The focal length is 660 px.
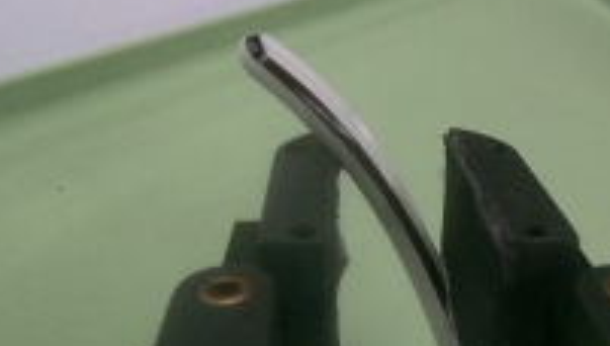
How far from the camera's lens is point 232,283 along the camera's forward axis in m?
0.07

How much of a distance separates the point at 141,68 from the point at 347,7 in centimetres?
10.2

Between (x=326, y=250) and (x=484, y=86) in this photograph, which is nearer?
(x=326, y=250)

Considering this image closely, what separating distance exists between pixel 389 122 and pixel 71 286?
12.0 cm

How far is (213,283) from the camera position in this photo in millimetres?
71

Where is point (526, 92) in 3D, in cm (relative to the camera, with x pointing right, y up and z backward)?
(9.3, 3.4, -27.1)

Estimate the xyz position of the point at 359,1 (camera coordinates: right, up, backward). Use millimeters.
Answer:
(23, 72, -271)

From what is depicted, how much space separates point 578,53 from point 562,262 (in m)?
0.27

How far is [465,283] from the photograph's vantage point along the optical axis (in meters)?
0.09

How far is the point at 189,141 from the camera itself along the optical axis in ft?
0.62

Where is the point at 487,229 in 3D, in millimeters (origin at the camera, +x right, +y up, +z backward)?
(22, -7, -80)

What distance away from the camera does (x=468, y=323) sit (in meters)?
0.09

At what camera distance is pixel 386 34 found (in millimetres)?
265

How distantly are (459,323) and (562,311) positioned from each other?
0.02 meters

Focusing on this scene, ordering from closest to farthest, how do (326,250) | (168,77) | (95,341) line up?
(326,250), (95,341), (168,77)

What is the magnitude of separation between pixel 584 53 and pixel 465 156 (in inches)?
10.02

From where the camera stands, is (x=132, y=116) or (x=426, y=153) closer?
(x=132, y=116)

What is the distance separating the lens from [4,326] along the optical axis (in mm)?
136

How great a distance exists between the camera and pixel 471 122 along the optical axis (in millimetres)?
242

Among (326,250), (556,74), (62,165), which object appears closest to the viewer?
(326,250)

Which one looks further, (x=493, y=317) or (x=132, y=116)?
(x=132, y=116)

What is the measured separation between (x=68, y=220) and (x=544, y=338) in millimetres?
117

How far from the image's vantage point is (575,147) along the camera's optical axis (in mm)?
253
